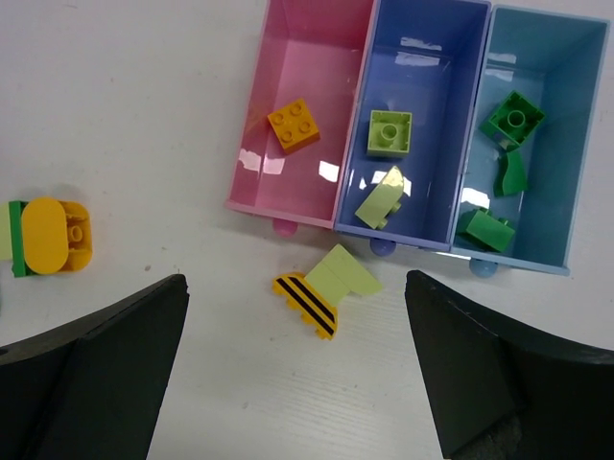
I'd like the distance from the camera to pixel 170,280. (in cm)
around 13.6 cm
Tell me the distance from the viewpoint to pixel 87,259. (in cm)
around 33.3 cm
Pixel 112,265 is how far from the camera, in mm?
around 333 mm
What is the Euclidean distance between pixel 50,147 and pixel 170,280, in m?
around 0.295 m
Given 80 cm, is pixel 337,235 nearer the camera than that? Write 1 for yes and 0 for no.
1
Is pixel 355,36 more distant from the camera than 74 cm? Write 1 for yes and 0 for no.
0
